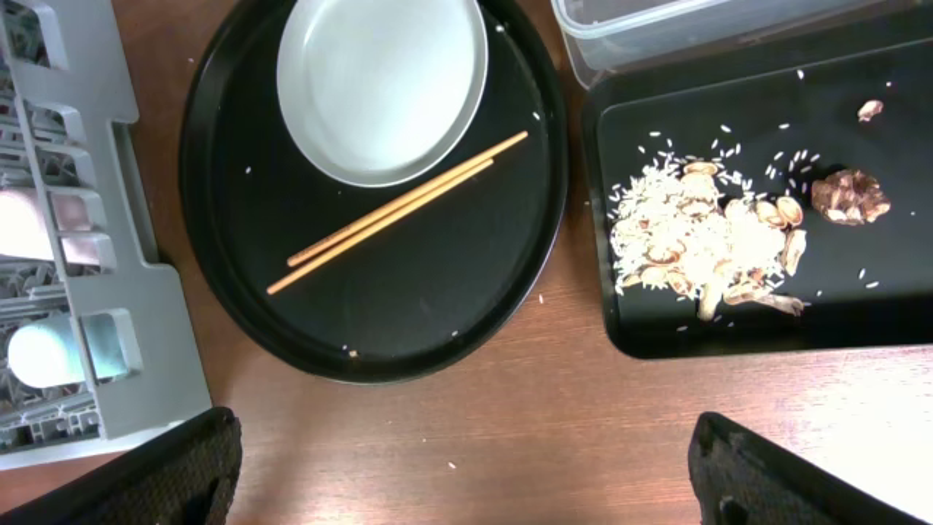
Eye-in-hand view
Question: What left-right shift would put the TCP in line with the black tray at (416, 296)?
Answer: left 4.1 centimetres

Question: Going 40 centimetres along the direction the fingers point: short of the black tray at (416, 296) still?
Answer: no

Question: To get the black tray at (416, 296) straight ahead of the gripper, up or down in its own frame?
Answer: down

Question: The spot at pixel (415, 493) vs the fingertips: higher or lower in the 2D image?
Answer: lower

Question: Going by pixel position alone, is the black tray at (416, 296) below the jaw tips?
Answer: no

